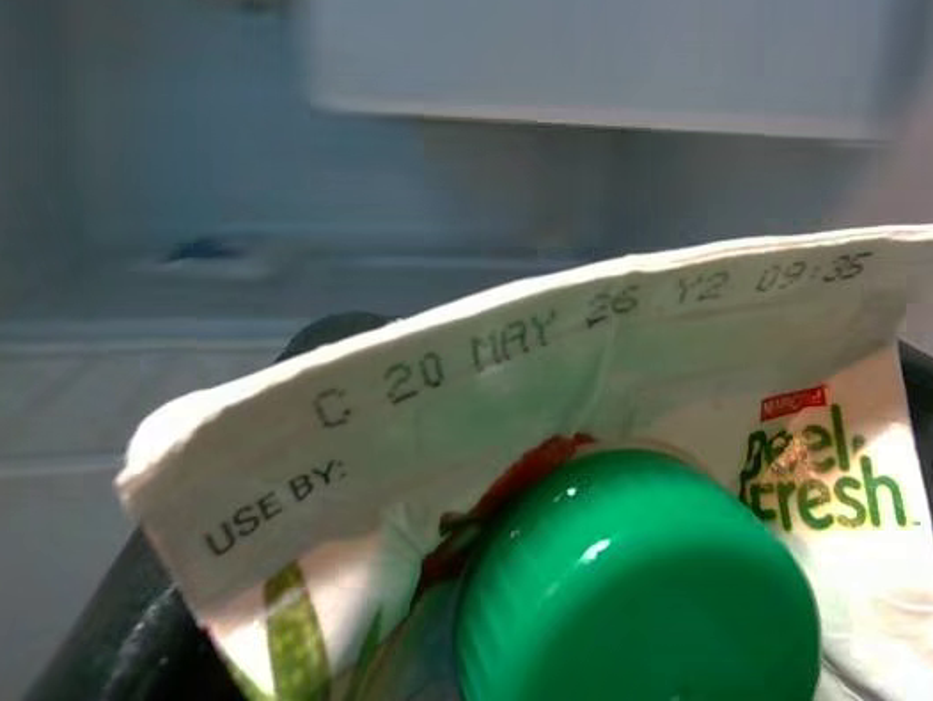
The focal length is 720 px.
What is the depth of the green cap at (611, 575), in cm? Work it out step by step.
True size ≈ 2.9 cm
Opposite edges: (465, 575), (804, 575)
Apparent size = 804 - 465 = 339 px
Depth = focal length * true size / apparent size = 720 * 2.9 / 339 = 6.2 cm
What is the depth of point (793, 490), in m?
0.071
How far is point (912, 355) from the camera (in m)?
0.073
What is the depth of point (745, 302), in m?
0.063
